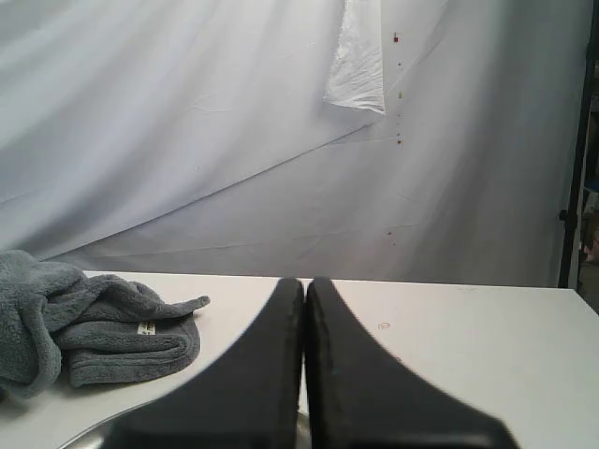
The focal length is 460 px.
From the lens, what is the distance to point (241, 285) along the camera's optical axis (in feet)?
2.306

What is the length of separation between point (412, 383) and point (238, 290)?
637 millimetres

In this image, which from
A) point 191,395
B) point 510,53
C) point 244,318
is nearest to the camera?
point 191,395

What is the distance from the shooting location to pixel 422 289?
686 millimetres

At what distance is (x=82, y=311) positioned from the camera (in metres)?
0.492

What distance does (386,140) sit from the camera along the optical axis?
3.900ft

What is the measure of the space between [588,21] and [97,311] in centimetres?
121.7

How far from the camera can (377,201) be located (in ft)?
4.027

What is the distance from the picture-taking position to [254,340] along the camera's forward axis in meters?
0.084

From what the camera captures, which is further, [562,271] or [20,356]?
[562,271]

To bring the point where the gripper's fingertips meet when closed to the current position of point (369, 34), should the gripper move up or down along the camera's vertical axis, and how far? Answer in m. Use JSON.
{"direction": "up", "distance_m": 0.438}

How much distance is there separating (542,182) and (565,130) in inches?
5.51

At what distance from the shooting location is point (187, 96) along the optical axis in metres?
1.172

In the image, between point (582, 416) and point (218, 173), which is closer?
point (582, 416)

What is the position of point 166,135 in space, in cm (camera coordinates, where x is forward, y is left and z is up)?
(119.5, 34.3, 18.2)

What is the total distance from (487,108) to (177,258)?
35.74 inches

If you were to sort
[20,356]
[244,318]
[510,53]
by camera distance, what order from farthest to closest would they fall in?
[510,53], [244,318], [20,356]

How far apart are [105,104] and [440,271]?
990mm

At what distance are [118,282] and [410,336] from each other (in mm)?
349

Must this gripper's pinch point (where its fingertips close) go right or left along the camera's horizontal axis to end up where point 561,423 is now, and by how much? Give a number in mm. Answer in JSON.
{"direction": "right", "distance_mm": 240}

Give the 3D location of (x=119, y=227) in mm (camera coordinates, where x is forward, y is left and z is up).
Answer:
(1264, 490, -60)

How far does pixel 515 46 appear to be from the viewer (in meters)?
1.126

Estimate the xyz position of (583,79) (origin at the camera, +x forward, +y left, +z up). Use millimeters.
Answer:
(1135, -694, 307)

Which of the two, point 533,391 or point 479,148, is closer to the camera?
point 533,391

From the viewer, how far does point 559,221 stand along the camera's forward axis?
1224 millimetres

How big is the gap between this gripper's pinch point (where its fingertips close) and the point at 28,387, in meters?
0.426

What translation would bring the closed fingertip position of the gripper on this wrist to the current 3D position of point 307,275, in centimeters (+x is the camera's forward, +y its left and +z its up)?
(116.5, -2.2, -16.1)
